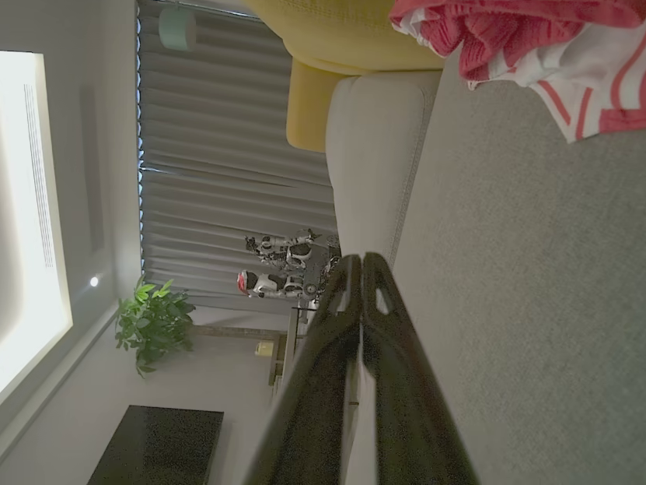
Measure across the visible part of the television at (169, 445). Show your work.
Actual size ≈ 73.8 cm
Opposite edges: (108, 445), (216, 445)
Size in pixels = 216 − 108 = 108 px
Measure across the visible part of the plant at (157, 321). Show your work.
Actual size ≈ 69.8 cm
Opposite edges: (124, 349), (186, 297)
Size in pixels = √((186 − 124)² + (349 − 297)²) = 81 px
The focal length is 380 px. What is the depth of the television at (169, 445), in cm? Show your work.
Depth = focal length × actual size / size in pixels = 380 × 73.8 / 108 = 259.7 cm
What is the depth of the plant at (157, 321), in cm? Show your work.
Depth = focal length × actual size / size in pixels = 380 × 69.8 / 81 = 327.5 cm
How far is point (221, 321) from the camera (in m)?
4.00
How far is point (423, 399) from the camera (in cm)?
6.2
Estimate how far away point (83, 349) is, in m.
3.46
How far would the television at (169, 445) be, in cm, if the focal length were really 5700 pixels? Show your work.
Depth = focal length × actual size / size in pixels = 5700 × 73.8 / 108 = 3895.0 cm
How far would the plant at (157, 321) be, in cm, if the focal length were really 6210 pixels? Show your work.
Depth = focal length × actual size / size in pixels = 6210 × 69.8 / 81 = 5351.3 cm
